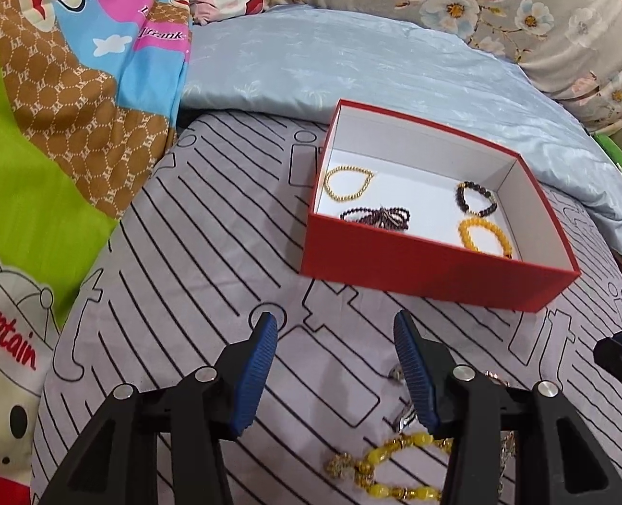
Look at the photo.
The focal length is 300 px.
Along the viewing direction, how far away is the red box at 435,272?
The photo places the red box at 435,272 at a depth of 18.9cm.

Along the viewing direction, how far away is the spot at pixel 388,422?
The spot at pixel 388,422 sits 16.1cm from the camera.

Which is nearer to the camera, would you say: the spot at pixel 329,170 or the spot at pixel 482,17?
Between the spot at pixel 482,17 and the spot at pixel 329,170, the nearer to the camera turns out to be the spot at pixel 329,170.

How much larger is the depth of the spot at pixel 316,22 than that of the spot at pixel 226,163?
The offset in depth of the spot at pixel 316,22 relative to the spot at pixel 226,163 is 39.0cm.

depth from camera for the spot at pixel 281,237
The spot at pixel 281,237 appears at a camera distance of 24.1cm.

